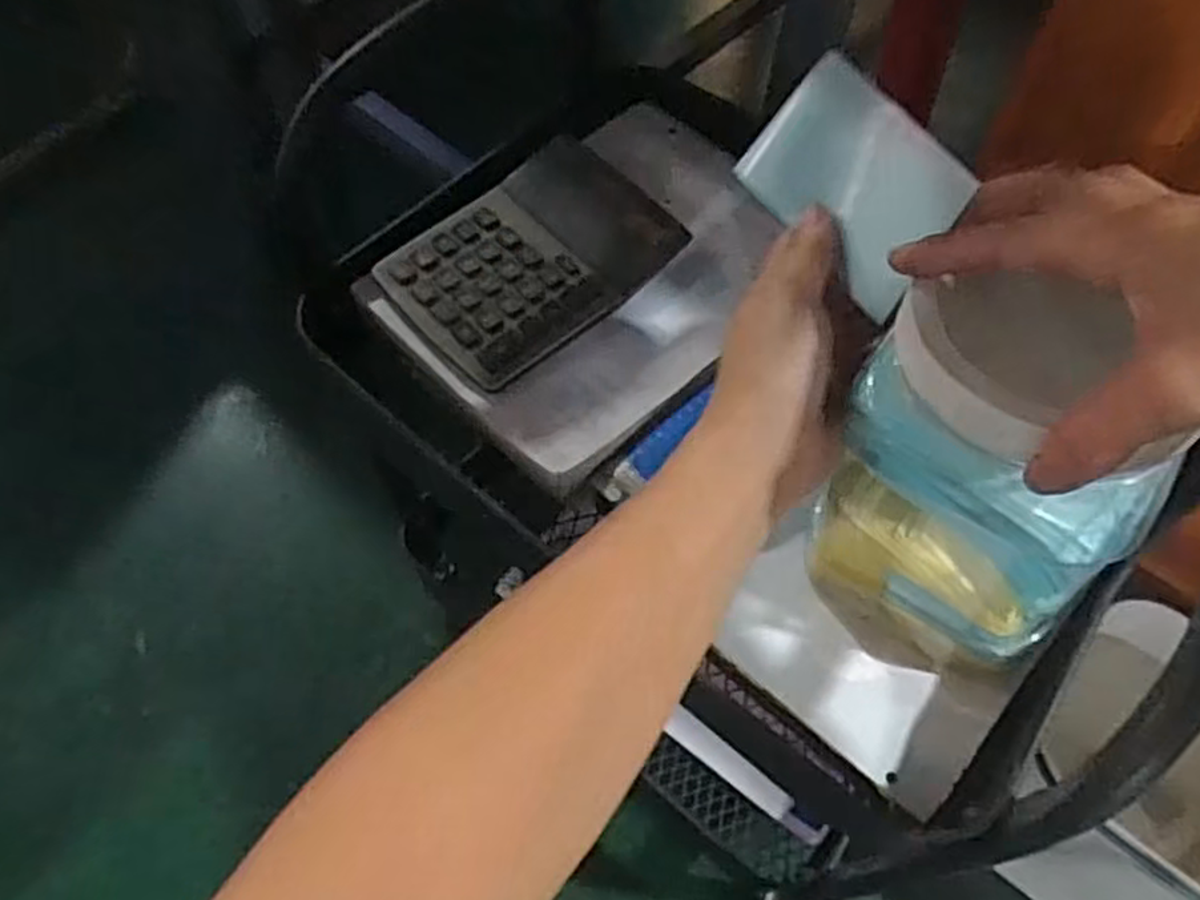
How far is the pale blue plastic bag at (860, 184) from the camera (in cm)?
34.8
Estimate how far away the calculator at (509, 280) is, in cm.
47.0
